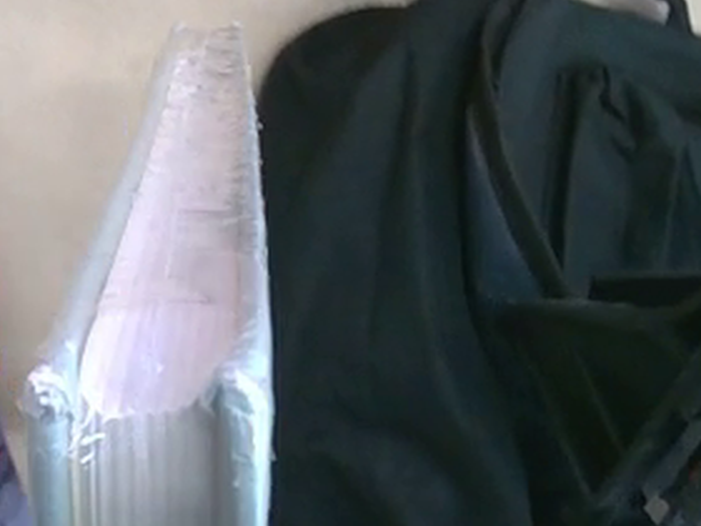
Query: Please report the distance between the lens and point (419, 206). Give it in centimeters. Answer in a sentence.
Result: The estimated depth of point (419, 206) from the camera is 38.3 centimeters.
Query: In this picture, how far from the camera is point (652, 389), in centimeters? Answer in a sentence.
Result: Point (652, 389) appears at a camera distance of 33.6 centimeters.
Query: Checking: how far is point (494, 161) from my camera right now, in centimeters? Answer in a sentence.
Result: Point (494, 161) lies at roughly 38.4 centimeters from the camera.
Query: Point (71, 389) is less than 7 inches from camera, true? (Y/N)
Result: Y.
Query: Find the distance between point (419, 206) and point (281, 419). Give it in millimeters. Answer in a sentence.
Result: The segment joining point (419, 206) and point (281, 419) has a length of 90 millimeters.
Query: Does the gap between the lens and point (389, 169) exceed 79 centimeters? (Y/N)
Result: N.
